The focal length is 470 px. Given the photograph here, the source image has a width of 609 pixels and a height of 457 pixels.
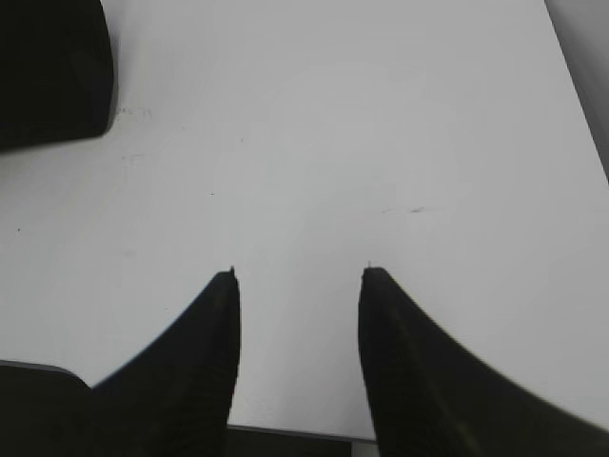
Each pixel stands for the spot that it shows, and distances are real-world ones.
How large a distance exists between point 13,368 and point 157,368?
0.300 metres

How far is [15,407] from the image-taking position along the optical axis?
297mm

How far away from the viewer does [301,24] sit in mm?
515

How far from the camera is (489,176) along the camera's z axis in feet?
1.350

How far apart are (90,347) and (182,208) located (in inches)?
4.82

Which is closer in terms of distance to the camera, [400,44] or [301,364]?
[301,364]

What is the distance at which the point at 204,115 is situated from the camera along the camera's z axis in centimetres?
43.9

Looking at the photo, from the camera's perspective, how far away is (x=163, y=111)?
0.440 meters

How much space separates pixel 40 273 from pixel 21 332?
0.146 feet

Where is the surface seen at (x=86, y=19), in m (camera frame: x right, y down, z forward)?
(-0.189, -0.164, 0.403)

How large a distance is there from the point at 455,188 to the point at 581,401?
180 mm

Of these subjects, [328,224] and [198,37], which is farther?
[198,37]

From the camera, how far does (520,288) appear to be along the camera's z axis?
0.356 m

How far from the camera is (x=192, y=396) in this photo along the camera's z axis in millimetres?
70

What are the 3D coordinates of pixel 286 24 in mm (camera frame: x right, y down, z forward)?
(-22, -205, 514)

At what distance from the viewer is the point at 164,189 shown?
1.288ft

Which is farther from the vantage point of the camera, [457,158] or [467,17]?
[467,17]

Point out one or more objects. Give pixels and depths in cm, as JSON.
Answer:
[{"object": "bag", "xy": [52, 71], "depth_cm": 36.6}]
